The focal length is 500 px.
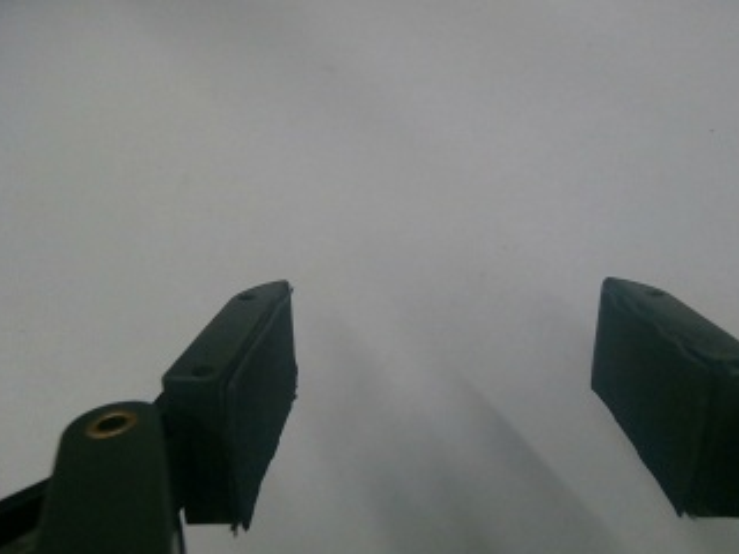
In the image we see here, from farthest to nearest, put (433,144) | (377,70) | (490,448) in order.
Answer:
(377,70) > (433,144) > (490,448)

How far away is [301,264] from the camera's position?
6.58 inches

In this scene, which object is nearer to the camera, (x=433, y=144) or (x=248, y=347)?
(x=248, y=347)

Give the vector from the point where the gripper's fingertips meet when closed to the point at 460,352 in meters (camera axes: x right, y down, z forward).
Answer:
(0.009, 0.015, 0.029)

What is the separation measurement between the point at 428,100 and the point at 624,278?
113mm

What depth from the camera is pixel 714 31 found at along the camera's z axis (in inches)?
8.77

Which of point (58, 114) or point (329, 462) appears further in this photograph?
point (58, 114)

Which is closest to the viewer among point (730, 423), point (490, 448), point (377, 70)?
point (730, 423)

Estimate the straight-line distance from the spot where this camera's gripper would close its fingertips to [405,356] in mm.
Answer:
35

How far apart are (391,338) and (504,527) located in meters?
0.057

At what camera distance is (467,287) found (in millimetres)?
153

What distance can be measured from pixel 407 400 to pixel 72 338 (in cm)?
10.5

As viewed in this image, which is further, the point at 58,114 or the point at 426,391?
the point at 58,114

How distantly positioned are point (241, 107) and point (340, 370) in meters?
0.139

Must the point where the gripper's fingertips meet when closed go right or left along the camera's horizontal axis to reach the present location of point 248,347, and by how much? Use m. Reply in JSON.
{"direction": "left", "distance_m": 0.034}

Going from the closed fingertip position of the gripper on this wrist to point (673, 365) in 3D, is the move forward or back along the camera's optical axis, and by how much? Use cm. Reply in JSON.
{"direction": "back", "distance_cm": 4.0}

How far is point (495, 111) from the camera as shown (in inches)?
7.99

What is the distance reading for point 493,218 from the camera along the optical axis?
0.169m

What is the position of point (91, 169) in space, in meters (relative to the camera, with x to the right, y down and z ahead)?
(-0.112, -0.043, 0.209)

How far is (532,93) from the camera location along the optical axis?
20.8 centimetres

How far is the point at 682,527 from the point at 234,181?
176 mm

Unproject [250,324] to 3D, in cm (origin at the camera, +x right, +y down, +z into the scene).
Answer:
(-1.9, 0.7, 8.0)

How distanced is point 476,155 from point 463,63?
65 mm

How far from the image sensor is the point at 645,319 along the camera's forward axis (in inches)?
3.07

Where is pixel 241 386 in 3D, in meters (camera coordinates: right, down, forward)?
(-0.018, 0.015, 0.071)

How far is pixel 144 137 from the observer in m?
0.219

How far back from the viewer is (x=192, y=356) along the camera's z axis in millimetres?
73
